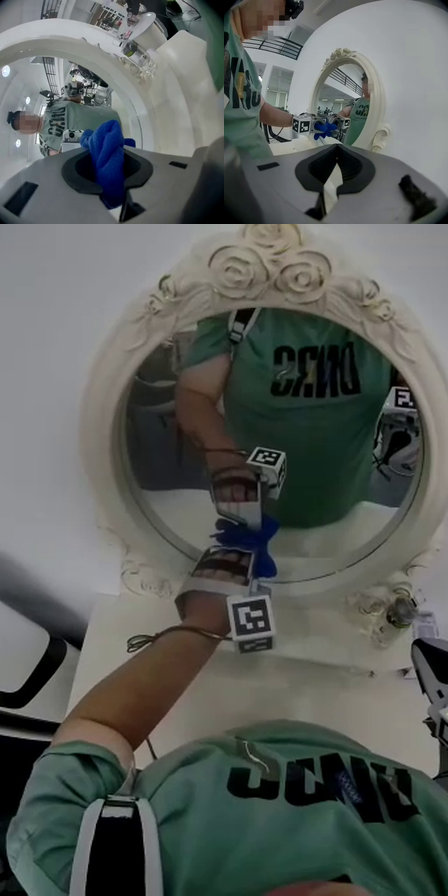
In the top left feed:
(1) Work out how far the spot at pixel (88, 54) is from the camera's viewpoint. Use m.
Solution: 0.153 metres
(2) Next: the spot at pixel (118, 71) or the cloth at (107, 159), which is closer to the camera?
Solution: the cloth at (107, 159)
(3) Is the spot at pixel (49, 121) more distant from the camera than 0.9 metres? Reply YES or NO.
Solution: NO
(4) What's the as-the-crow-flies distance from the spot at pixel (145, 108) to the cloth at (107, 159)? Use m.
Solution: 0.170 metres
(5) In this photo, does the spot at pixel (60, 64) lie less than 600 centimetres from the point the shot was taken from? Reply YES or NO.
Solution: YES
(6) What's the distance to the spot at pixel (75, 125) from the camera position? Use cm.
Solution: 40.3 centimetres
